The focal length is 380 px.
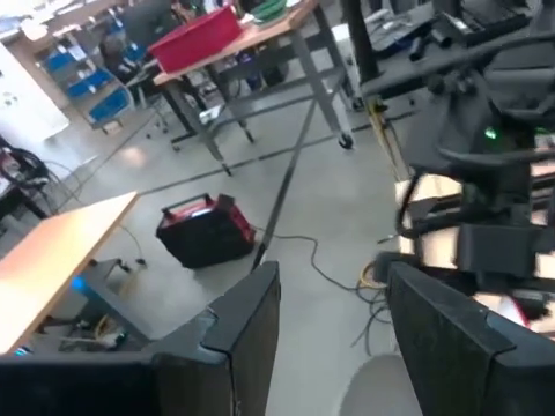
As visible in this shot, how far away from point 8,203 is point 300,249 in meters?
1.694

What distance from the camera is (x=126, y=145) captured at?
5233mm

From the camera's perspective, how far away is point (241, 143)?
3785 mm

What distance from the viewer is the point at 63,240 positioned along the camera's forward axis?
1725mm

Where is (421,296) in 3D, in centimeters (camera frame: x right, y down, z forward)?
(3.2, 1.9, 8.0)

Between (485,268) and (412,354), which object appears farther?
(485,268)

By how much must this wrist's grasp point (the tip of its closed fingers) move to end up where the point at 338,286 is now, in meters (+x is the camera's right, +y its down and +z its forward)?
(0.290, 0.371, 1.752)

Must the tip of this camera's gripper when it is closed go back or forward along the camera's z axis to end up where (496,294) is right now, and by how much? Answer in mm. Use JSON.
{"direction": "forward", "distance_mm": 161}

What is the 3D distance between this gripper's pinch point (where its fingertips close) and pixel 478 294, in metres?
0.222

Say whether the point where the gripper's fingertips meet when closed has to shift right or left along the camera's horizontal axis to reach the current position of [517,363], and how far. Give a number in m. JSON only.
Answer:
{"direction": "right", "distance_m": 0.018}

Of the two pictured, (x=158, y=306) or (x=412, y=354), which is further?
(x=158, y=306)

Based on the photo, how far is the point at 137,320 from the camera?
2.072 m

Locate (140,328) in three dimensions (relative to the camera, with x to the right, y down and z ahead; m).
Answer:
(-0.743, 0.659, 2.079)

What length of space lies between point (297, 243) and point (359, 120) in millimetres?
1355

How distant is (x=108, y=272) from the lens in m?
2.760

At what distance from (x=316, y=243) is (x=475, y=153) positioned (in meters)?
1.944

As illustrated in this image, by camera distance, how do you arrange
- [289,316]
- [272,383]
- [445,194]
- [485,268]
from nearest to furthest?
[485,268], [445,194], [272,383], [289,316]

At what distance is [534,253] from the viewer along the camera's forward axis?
0.231 m

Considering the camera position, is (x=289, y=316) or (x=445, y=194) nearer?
(x=445, y=194)

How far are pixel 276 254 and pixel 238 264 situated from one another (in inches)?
10.25

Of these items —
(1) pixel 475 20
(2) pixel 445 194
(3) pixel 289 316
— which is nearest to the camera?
(2) pixel 445 194

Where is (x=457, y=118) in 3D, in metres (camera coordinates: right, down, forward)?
(0.129, -0.064, 0.259)

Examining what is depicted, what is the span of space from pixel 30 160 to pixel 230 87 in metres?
1.881

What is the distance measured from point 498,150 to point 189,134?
447.4 cm

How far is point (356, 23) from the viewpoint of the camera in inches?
38.55

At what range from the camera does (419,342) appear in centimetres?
8.2

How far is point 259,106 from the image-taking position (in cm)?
343.4
